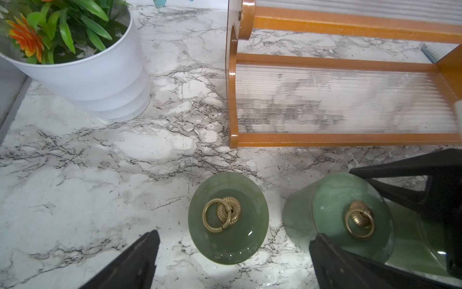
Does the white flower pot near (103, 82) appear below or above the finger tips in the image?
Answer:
above
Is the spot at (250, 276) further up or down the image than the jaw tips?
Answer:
down
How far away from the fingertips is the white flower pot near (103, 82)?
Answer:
~8.1 in
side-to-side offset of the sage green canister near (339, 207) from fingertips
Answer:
right: 3.4 in
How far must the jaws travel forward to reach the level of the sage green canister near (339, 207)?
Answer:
~1.4 in
